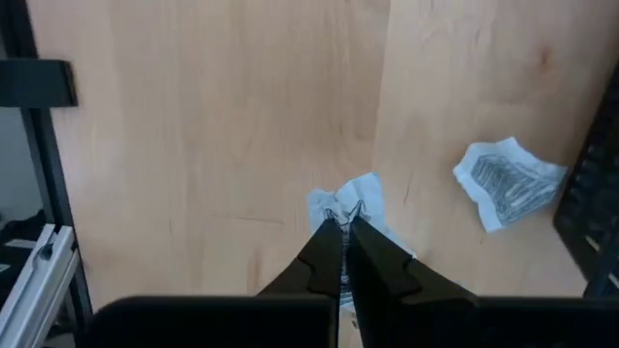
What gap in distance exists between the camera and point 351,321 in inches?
7.83

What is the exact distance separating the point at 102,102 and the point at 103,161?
0.034m

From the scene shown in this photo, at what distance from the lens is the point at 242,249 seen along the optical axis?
0.191 metres

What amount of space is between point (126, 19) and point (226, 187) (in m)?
0.100

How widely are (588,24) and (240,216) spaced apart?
0.191m

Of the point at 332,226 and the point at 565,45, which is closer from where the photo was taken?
the point at 332,226

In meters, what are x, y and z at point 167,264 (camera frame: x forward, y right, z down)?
(0.201, -0.091, 0.058)

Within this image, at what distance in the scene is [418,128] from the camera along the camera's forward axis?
0.158 metres

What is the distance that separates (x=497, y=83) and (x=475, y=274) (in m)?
0.104

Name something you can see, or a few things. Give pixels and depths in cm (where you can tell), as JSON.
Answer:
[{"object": "crinkled white packet", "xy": [350, 203]}, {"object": "pale wood table", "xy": [212, 116], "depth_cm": 16.9}]

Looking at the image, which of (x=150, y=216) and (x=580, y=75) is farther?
(x=150, y=216)

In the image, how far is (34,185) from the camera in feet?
0.637

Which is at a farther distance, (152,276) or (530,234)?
(152,276)

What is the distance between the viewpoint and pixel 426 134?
0.158 m

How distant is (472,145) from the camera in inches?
6.18

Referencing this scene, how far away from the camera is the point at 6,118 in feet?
0.597

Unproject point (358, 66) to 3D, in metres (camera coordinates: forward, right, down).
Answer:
(0.153, 0.024, -0.052)

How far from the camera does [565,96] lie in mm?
145
